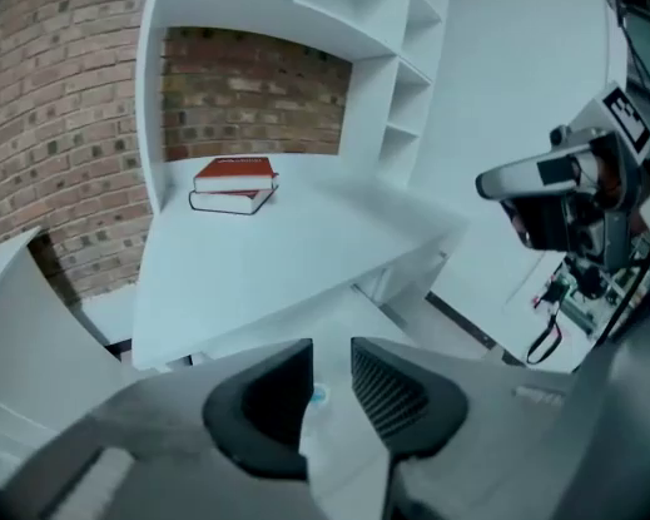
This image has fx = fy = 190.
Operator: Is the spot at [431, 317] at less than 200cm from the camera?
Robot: yes
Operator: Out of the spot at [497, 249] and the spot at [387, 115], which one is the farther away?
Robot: the spot at [497, 249]
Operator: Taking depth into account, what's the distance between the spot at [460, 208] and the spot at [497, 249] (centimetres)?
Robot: around 30.3cm
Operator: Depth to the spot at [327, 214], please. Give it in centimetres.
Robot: around 42.3cm
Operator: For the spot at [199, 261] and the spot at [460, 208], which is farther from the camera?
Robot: the spot at [460, 208]
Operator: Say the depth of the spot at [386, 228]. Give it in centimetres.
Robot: around 40.7cm
